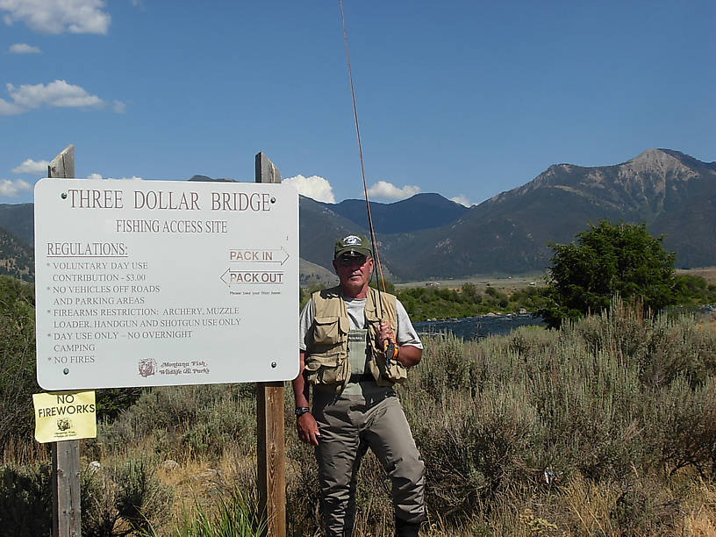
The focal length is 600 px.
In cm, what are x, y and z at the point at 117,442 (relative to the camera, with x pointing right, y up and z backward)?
(-259, -187, -643)

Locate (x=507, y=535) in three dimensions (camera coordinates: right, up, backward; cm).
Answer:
(92, -163, -365)

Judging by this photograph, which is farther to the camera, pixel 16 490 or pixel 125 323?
pixel 16 490

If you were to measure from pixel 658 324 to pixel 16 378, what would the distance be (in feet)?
24.1

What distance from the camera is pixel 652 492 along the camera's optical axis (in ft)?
12.2

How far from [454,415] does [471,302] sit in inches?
2181

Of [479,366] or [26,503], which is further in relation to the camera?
[479,366]

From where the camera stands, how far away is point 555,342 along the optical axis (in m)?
8.19

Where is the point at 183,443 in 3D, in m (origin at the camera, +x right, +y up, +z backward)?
(-1.89, -1.90, -6.50)

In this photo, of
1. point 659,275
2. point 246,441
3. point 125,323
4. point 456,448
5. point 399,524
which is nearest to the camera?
point 125,323

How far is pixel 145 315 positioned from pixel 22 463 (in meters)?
3.27

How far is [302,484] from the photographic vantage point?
4242 mm

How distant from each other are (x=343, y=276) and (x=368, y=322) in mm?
319

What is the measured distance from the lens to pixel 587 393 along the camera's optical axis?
5.33m

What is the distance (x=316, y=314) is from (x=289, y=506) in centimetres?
151

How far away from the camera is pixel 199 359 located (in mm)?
2994

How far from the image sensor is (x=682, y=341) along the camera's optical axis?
24.5ft

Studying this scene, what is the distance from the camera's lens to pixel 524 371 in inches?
254

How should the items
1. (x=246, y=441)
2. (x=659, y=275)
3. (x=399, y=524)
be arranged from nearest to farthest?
(x=399, y=524) → (x=246, y=441) → (x=659, y=275)

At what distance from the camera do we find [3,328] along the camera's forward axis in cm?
620

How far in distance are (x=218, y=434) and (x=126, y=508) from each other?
7.54 feet

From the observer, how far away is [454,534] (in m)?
3.96
